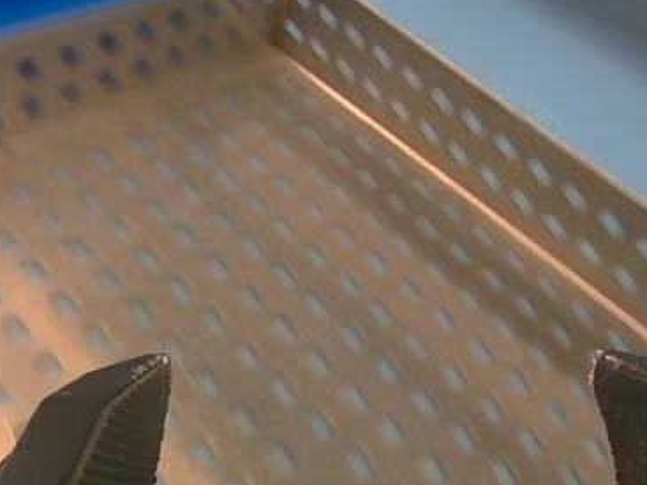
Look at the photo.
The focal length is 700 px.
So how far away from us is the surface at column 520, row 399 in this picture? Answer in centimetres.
24.1
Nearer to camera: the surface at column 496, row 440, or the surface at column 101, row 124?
surface at column 496, row 440
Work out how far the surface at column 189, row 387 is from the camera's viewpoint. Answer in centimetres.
21.8
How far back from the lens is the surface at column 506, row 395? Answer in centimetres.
24.1
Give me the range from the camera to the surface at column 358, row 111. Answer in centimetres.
32.6
